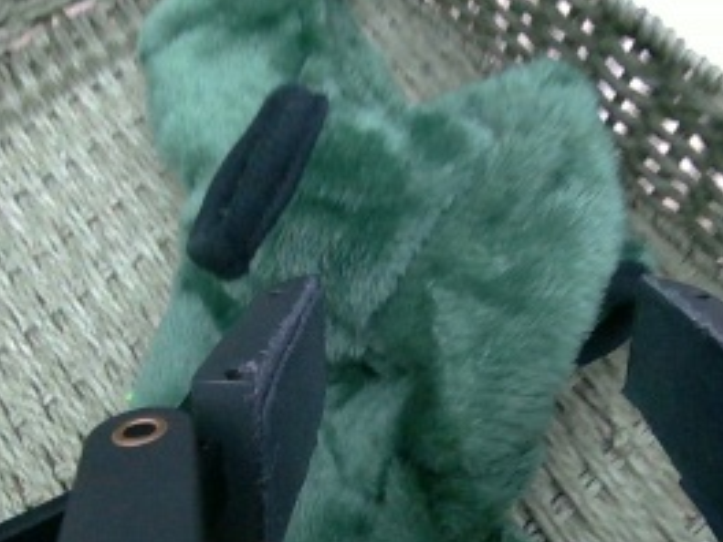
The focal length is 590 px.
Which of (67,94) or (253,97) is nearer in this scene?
(253,97)

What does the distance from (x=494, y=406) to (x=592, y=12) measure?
111mm

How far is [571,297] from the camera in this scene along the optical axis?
0.115m

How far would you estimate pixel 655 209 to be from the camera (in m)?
0.183

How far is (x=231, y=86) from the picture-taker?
0.205 meters

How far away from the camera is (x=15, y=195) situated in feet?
0.763

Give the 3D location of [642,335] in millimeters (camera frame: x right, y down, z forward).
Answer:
(47, 11, 94)

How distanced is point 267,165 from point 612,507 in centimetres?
13.1

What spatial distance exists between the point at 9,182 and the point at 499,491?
0.211 meters

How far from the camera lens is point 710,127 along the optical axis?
0.459 ft

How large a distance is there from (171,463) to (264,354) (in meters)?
0.018

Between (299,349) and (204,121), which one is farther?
(204,121)

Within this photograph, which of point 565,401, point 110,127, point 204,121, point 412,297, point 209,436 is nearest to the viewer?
point 209,436

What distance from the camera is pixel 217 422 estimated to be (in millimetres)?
72

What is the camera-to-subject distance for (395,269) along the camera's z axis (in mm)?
143

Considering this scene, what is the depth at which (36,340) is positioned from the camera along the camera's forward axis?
209mm

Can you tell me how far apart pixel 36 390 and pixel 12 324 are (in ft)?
0.086

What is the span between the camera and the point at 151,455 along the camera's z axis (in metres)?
0.065

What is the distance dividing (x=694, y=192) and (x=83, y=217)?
0.672 feet

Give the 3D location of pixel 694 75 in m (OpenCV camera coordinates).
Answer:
(0.080, -0.047, 0.135)

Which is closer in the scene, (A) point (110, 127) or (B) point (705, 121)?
(B) point (705, 121)

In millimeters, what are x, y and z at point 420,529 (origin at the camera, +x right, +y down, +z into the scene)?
(13, 58, 131)

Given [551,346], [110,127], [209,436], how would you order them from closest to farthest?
[209,436], [551,346], [110,127]
